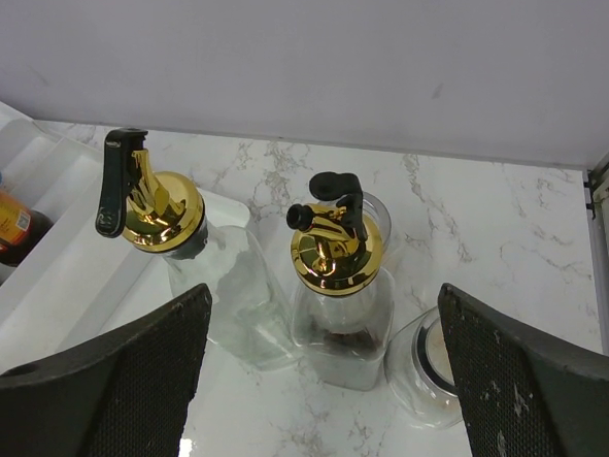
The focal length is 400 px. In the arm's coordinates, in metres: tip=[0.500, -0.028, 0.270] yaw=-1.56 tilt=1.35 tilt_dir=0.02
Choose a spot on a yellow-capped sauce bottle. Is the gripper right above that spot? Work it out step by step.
Yellow-capped sauce bottle: pixel (24, 226)
Where the gripper would land: (323, 296)
Error right in the image ≈ -0.324 m
Error up in the image ≈ 0.156 m
Image right, in the arm's axes = (cos(yaw), sin(yaw)) = (cos(-1.56), sin(-1.56)) = (0.011, -1.000)
Image up, in the arm's axes = (-sin(yaw), cos(yaw)) = (1.000, 0.011)
Move = error right × image right + error up × image up = -0.324 × (0.011, -1.000) + 0.156 × (1.000, 0.011) = (0.152, 0.326) m
Goal = tip + move = (0.500, -0.028) + (0.152, 0.326) = (0.652, 0.298) m
Length of the move = √(0.152² + 0.326²) = 0.360 m
Lined up (within 0.02 m)? 0.360 ≥ 0.02, so no
